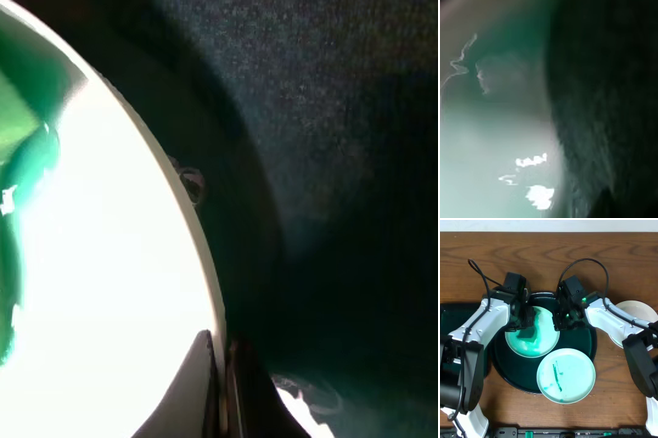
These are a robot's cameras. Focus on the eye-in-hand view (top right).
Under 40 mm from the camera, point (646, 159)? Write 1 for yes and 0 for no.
0
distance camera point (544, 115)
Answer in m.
It's roughly 0.107 m from the lens.
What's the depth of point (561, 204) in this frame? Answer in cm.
It's 11.6 cm away.
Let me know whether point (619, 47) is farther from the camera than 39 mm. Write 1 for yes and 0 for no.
1
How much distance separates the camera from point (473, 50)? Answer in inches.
Close to 4.0 in.
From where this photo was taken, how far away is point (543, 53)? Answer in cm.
About 10.0 cm from the camera.
